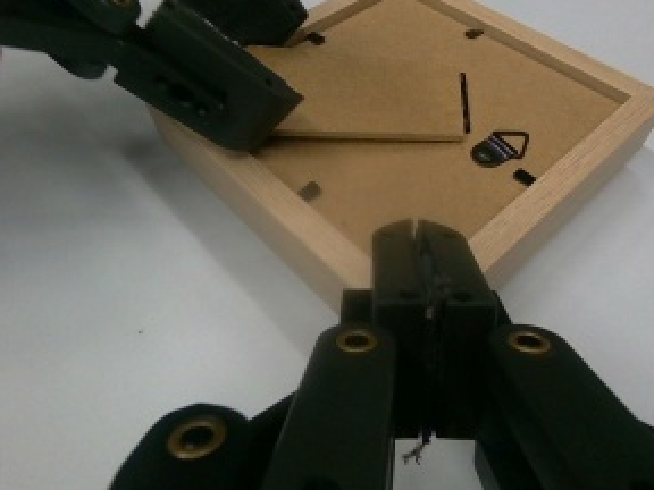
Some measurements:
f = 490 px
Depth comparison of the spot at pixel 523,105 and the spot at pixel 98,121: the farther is the spot at pixel 98,121.
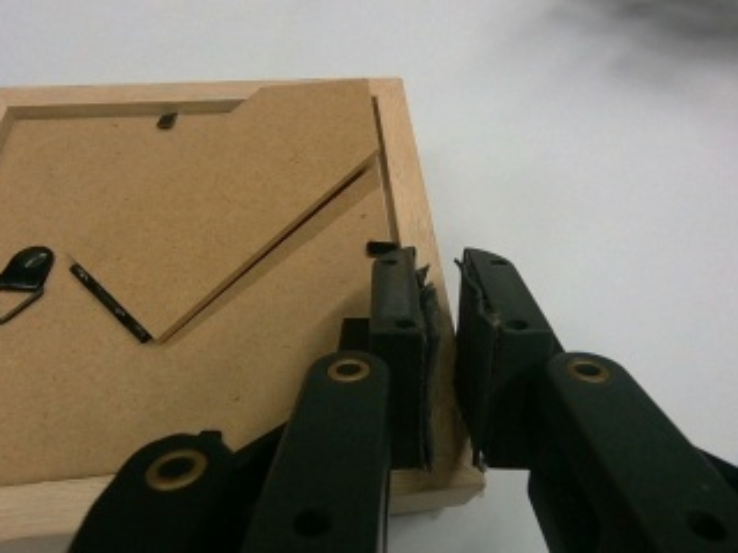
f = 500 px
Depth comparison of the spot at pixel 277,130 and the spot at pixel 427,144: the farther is the spot at pixel 427,144.
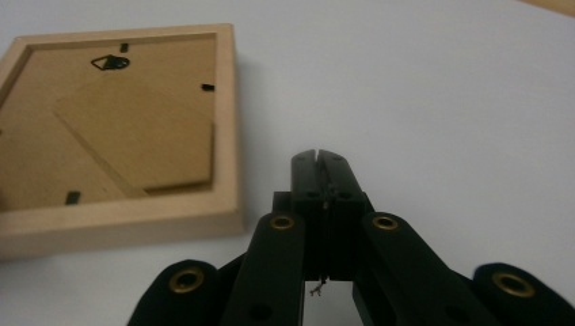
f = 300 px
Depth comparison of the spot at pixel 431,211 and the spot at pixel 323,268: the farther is the spot at pixel 431,211.
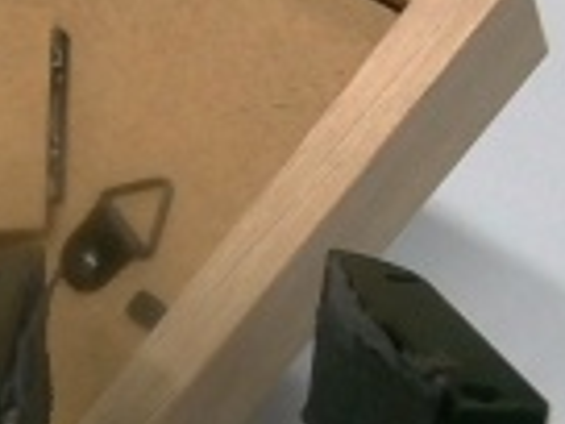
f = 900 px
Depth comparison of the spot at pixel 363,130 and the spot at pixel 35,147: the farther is the spot at pixel 35,147.
